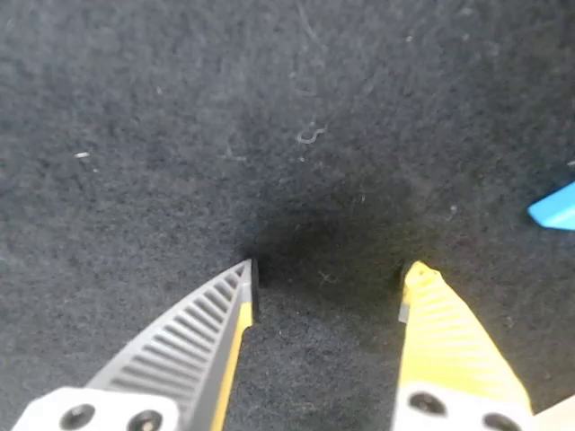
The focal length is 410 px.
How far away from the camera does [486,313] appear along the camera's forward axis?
0.393 feet

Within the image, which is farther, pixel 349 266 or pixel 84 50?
pixel 349 266

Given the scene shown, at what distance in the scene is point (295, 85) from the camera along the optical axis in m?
0.08

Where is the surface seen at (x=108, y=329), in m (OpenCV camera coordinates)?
(-0.053, 0.038, 0.129)

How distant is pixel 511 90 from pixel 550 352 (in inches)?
3.59

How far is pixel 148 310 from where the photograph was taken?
0.12 metres

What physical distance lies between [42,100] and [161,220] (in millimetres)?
37

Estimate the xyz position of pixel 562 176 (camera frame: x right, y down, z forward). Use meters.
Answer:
(0.065, -0.008, 0.094)

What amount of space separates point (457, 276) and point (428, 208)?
25mm

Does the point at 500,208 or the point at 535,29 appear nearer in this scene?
the point at 535,29

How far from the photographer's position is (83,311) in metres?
0.12

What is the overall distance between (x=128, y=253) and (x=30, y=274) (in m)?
0.03

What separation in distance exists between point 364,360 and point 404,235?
0.168 feet

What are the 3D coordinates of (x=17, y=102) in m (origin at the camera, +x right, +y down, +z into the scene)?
(-0.056, -0.023, 0.088)

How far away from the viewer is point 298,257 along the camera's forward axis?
11.0 cm

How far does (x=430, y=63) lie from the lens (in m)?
0.08

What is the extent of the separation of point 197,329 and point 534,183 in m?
0.08

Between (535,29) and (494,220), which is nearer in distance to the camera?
(535,29)

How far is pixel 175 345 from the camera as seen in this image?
0.283 feet

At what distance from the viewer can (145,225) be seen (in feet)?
0.35

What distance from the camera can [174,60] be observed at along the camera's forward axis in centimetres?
8.1
